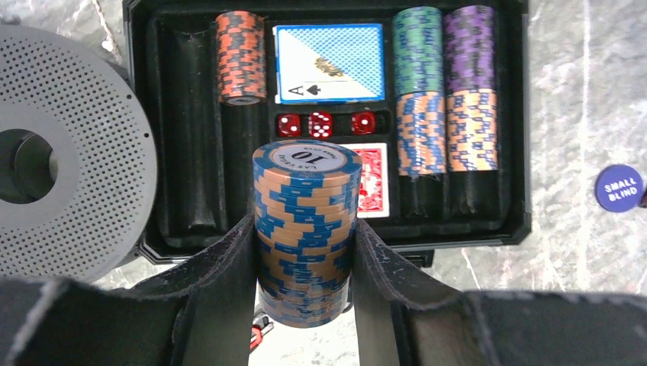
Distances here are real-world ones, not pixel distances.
how far apart pixel (72, 107) and pixel (382, 83)
approx. 9.4 in
Looking at this photo, what's the depth of pixel (477, 233)?
approx. 10.9 in
Less than 7 in from the camera: is that where pixel (275, 214) is? (yes/no)
yes
From this vantage point, how far off is pixel (270, 110)?
approx. 11.1 in
Can you tell how far pixel (102, 159) is from the camera?
approx. 9.3 in
depth from camera for pixel (621, 119)
approx. 12.7 in
Need depth of pixel (72, 107) from the camera.
approx. 9.3 in
Report the depth value at pixel (382, 83).
approx. 11.1 in
